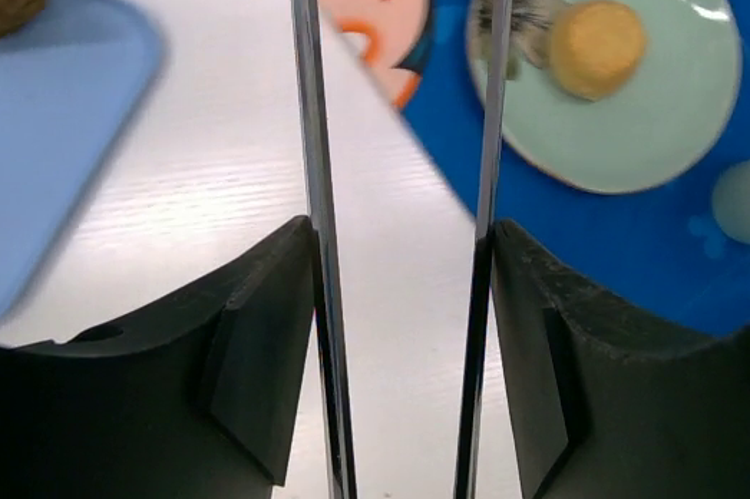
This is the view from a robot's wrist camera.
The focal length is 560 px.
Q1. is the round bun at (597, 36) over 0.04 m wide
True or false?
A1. true

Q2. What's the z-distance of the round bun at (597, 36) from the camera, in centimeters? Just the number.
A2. 35.6

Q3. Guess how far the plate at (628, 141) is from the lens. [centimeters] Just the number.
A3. 39.1

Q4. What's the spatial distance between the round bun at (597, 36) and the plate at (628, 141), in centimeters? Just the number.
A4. 8.0

